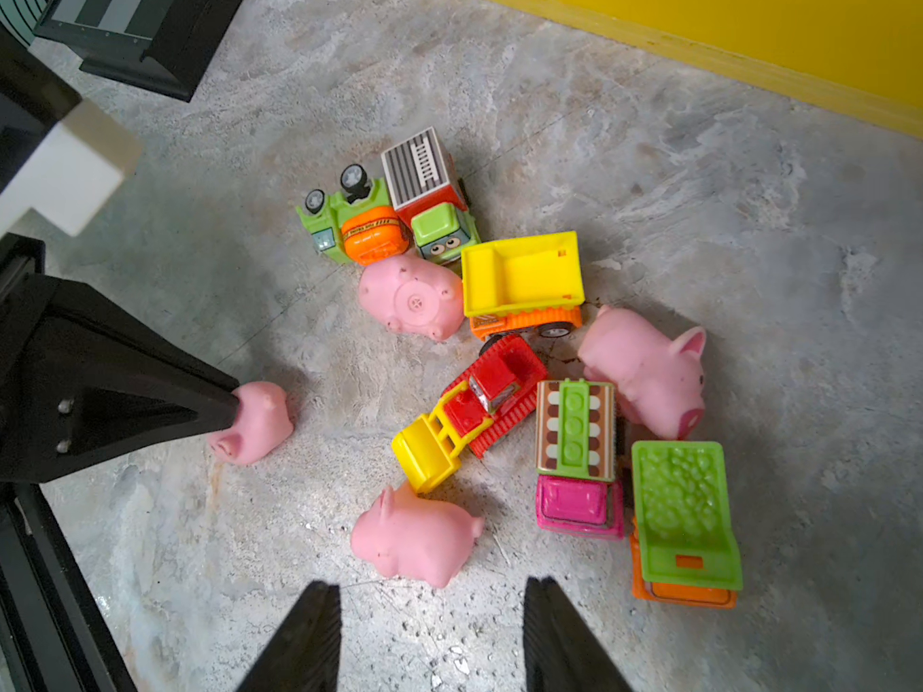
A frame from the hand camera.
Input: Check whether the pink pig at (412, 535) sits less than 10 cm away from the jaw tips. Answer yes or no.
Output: yes
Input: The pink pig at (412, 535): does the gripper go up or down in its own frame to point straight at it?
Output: down
